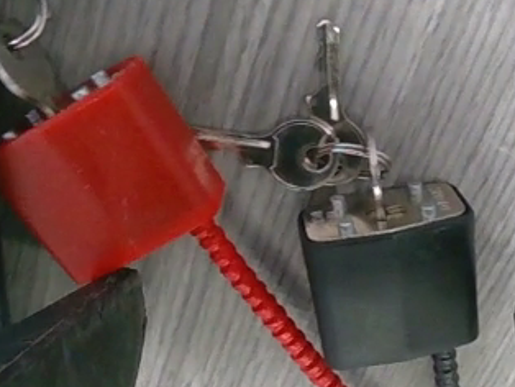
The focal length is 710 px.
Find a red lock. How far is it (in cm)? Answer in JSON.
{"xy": [110, 182], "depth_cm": 12.8}
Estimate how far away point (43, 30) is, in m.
0.133
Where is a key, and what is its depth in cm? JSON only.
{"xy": [284, 150], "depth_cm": 14.3}
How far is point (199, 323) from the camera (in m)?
0.162
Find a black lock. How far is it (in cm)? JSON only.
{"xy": [384, 236], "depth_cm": 13.6}
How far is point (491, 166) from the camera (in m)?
0.150
